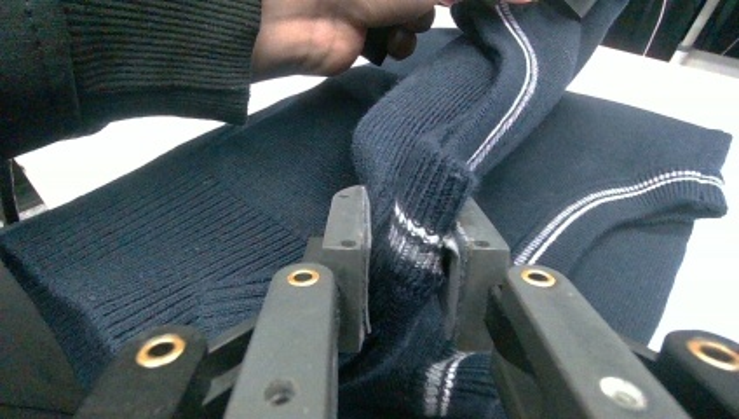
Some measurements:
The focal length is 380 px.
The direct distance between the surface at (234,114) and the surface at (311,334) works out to 0.118m.
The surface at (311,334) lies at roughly 0.055m from the camera.
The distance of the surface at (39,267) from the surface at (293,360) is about 0.182m.
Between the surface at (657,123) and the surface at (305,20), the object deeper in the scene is the surface at (657,123).
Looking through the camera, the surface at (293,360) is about 0.051m away.
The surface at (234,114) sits 0.149m from the camera.
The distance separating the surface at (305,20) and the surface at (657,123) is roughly 0.239m.
